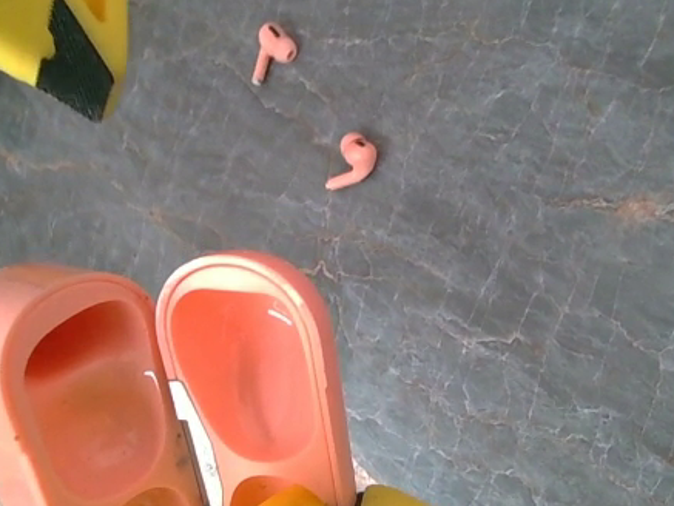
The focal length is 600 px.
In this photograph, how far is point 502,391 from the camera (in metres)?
0.263

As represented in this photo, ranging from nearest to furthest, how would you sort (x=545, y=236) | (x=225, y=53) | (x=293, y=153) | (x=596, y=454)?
(x=596, y=454), (x=545, y=236), (x=293, y=153), (x=225, y=53)

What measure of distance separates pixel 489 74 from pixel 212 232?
0.175 meters

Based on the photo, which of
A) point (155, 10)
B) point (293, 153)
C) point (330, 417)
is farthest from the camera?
point (155, 10)

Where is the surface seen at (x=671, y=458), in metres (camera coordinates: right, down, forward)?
(0.132, 0.081, 0.227)

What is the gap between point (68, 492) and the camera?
0.072 metres

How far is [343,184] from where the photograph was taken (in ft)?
1.012

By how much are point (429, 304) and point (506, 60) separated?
0.385 ft

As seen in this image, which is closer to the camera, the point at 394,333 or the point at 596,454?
the point at 596,454

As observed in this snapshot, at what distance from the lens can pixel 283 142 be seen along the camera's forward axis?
0.336m

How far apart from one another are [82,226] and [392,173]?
8.99 inches

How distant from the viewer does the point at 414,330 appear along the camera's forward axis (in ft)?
0.939

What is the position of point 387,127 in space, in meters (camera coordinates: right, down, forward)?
(0.026, -0.062, 0.305)

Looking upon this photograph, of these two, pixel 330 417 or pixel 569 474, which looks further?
pixel 569 474

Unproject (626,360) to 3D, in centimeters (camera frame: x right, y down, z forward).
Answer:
(11.8, 4.4, 23.9)

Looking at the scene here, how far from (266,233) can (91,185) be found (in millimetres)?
150

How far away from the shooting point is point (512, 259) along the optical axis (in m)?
0.267

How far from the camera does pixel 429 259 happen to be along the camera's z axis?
0.939 ft

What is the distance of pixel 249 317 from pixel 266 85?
11.45 inches

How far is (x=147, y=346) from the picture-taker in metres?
0.079

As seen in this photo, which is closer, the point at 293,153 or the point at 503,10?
the point at 503,10

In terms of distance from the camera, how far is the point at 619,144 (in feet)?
0.822

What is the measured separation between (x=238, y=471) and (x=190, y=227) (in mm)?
296
